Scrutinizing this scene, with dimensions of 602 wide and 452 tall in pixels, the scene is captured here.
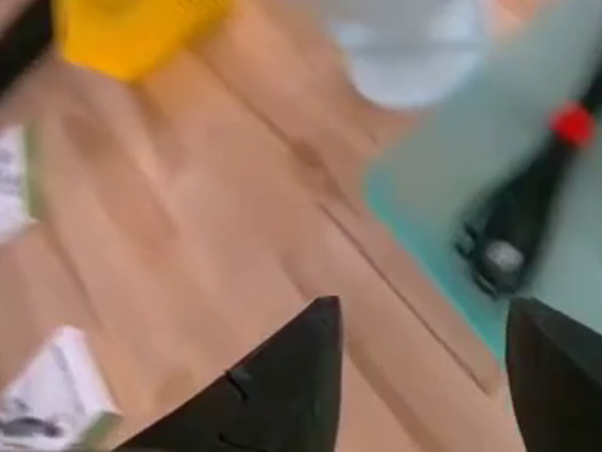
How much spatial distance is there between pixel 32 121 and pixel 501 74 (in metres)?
0.46

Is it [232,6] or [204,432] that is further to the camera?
[232,6]

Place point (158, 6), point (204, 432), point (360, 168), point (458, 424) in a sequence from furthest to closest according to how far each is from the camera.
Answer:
point (158, 6) → point (360, 168) → point (458, 424) → point (204, 432)

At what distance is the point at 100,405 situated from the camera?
40.7 cm

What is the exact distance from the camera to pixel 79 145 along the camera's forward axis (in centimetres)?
56.1

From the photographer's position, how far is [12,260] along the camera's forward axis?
21.46 inches

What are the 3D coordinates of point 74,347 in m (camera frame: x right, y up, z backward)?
(-0.154, -0.084, -0.444)

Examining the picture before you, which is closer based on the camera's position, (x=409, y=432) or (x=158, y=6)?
(x=409, y=432)

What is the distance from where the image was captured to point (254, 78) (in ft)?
1.56

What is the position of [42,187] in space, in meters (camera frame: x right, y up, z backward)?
(-0.223, 0.034, -0.565)

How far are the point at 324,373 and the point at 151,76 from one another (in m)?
0.50

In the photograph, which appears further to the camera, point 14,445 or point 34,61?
point 34,61

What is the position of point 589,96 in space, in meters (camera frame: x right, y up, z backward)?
(0.150, 0.067, -0.302)

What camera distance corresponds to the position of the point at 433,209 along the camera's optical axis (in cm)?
34.9

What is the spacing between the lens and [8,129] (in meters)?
0.60

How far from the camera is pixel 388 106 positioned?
1.277ft

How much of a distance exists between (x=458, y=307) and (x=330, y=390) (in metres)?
0.24

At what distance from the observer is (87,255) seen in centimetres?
49.7

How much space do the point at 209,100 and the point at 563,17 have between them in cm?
27.6

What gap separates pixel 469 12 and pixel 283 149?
0.503 ft

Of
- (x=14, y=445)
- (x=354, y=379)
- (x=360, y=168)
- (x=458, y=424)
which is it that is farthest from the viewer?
(x=14, y=445)

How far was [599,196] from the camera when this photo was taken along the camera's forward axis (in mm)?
300

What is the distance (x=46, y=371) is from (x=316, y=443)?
41.0 cm
